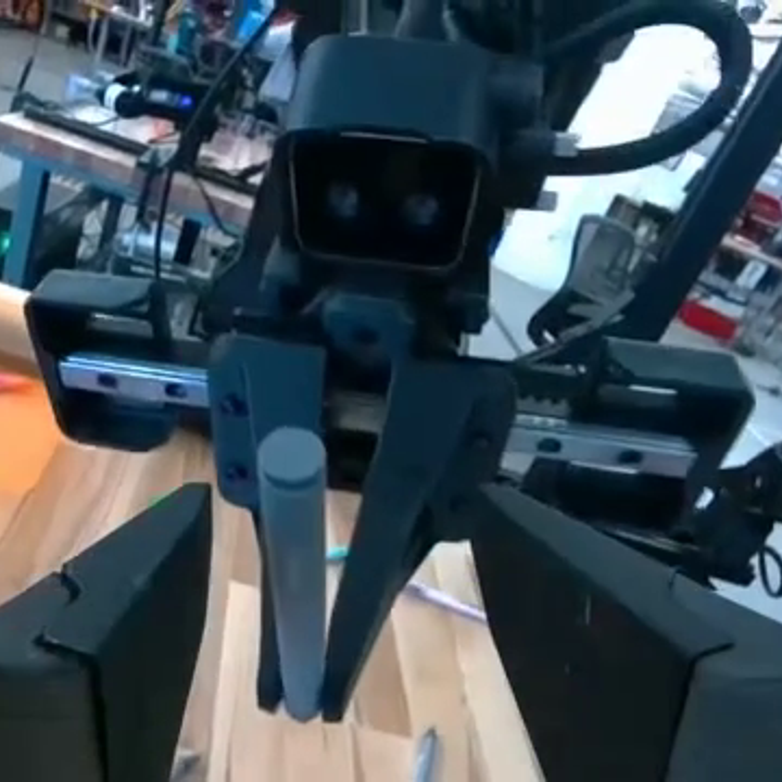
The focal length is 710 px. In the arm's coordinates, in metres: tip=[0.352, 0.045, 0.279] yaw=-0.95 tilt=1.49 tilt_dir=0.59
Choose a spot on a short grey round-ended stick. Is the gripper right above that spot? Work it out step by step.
Short grey round-ended stick: pixel (289, 448)
Spot straight below the gripper: (310, 621)
Offset right in the picture: about -0.015 m
Offset up in the picture: about -0.008 m (measured parallel to the ground, though from here the point appears above the landing spot)
Picture right, in the arm's axes = (cos(yaw), sin(yaw)) = (cos(-0.95), sin(-0.95)) = (0.582, -0.813)
Picture up, in the arm's axes = (-sin(yaw), cos(yaw)) = (0.813, 0.582)
Move = offset right * picture right + offset up * picture up = -0.015 * (0.582, -0.813) + (-0.008) * (0.813, 0.582) = (-0.015, 0.008) m
Target = tip + move = (0.352, 0.045) + (-0.015, 0.008) = (0.337, 0.053) m
Length of the move = sqrt((-0.015)^2 + 0.008^2) = 0.017 m
Lined up (within 0.02 m)? 0.017 < 0.02, so yes
